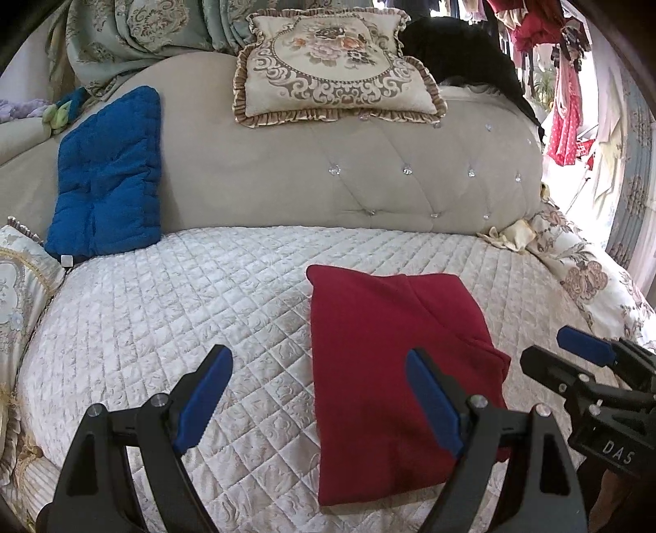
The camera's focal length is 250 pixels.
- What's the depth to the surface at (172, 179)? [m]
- 0.543 m
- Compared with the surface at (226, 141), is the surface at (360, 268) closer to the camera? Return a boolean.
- true
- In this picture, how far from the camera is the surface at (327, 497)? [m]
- 0.129 m
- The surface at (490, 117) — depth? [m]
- 0.419 m
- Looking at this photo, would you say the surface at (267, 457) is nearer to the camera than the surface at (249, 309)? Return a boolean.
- true
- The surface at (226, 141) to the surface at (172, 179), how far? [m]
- 0.183 m
